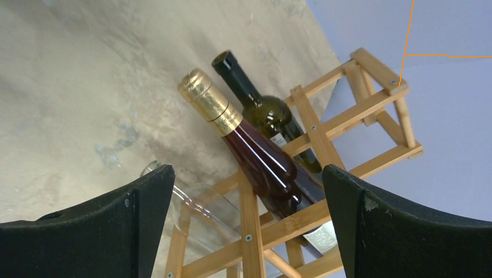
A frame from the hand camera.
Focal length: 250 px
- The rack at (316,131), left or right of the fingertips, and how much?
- Right by 8.2 cm
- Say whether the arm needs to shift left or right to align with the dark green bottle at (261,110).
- Right
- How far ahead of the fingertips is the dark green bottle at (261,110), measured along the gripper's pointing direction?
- 16.4 cm
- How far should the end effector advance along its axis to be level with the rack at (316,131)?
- 12.3 cm
